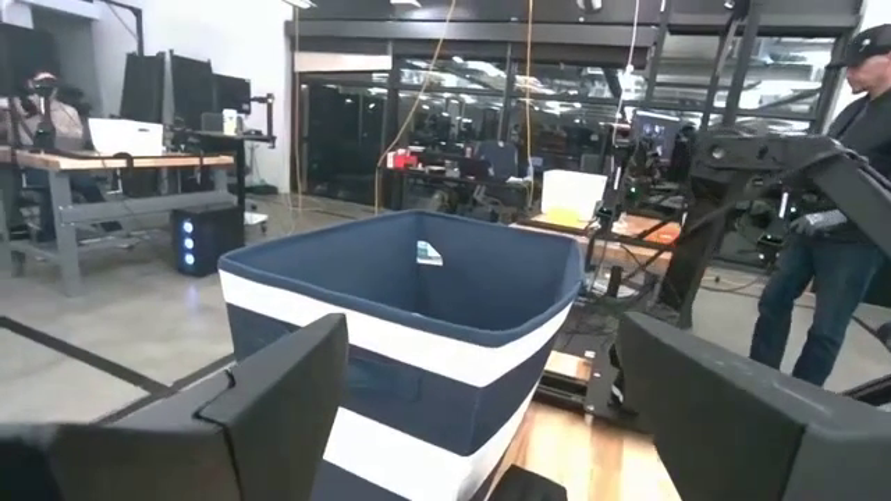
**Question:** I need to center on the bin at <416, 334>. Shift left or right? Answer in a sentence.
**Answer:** To center on the bin at <416, 334>, the arm must translate left.

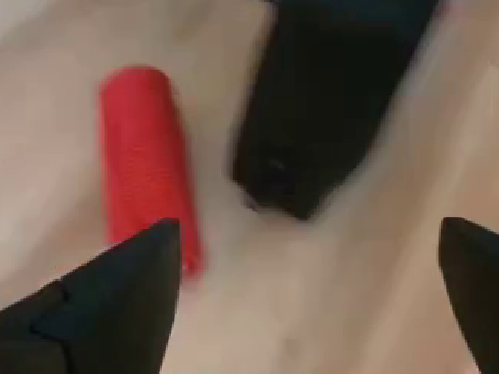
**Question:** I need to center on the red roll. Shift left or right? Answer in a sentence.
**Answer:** To center on the red roll, the arm must translate left.

